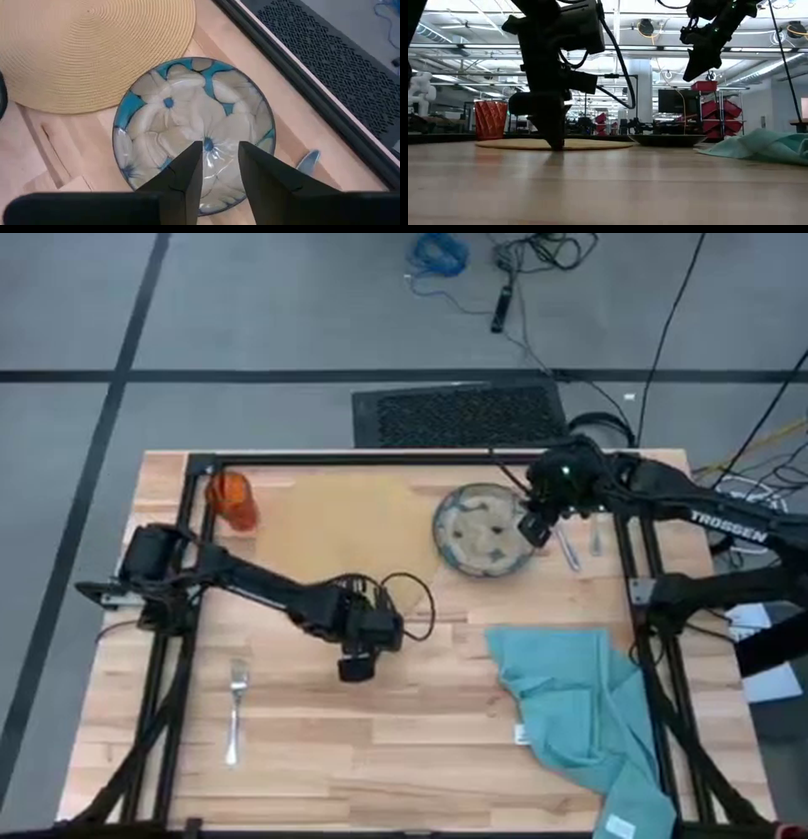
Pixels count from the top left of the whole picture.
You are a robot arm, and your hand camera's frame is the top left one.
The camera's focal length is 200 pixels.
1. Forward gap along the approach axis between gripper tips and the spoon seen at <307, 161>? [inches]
approx. 5.7 in
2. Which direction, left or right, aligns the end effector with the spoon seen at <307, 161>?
right
